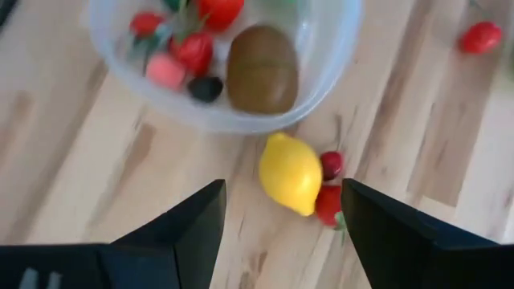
Q1. Is the yellow lemon more than 1 cm out of line with the gripper's direction of pointing? Return a boolean.
A1. True

Q2. Tell me whether the yellow lemon needs to go down or up in the image to reach the brown kiwi.
A2. Up

Q3. Which lateral direction should the end effector move to get clear of the brown kiwi?
A3. Right

Q4. In the camera image, which side of the hand is the small dark berry on: right or left?
A4. Left

Q5. In the image, does the yellow lemon appear up or down from the small dark berry?
A5. Down

